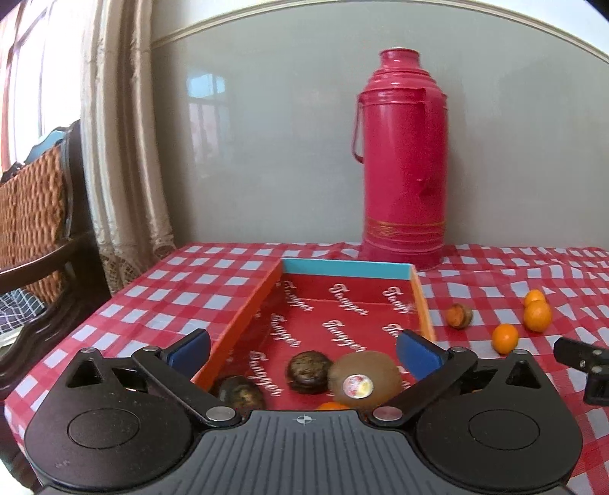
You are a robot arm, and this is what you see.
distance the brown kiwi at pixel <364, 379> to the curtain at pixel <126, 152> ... 0.640 m
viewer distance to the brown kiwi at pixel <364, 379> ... 0.188 m
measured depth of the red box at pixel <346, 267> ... 0.343 m
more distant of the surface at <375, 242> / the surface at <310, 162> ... The surface at <310, 162>
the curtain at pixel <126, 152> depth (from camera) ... 0.512 m
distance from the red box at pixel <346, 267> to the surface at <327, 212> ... 0.258 m
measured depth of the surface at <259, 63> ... 0.480 m
